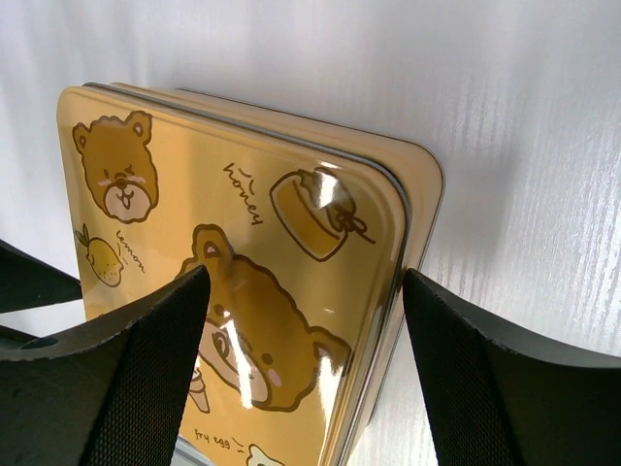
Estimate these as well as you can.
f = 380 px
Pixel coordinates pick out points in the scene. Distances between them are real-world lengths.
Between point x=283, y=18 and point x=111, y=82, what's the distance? About 14.4cm
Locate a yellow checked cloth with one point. Not in this picture
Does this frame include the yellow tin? Yes
